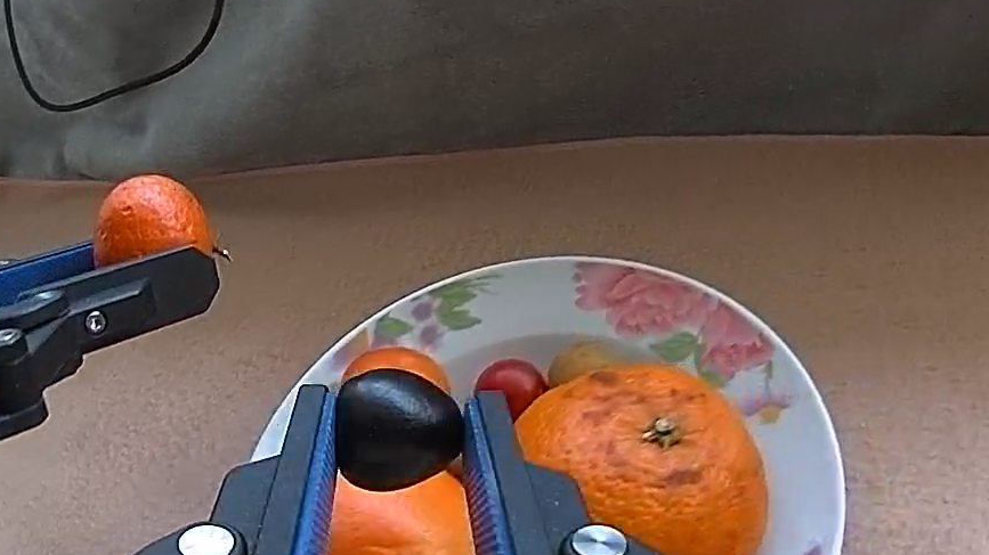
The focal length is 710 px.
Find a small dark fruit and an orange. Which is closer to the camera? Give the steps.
Small dark fruit: pixel (396, 431), depth: about 11.7 cm
Orange: pixel (151, 220), depth: about 18.4 cm
Compare the depths: 11.7 < 18.4
Closer: small dark fruit
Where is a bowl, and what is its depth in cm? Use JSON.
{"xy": [804, 425], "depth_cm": 17.0}
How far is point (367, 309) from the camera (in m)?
0.30
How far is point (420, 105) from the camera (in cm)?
31.5
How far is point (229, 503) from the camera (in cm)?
9.2
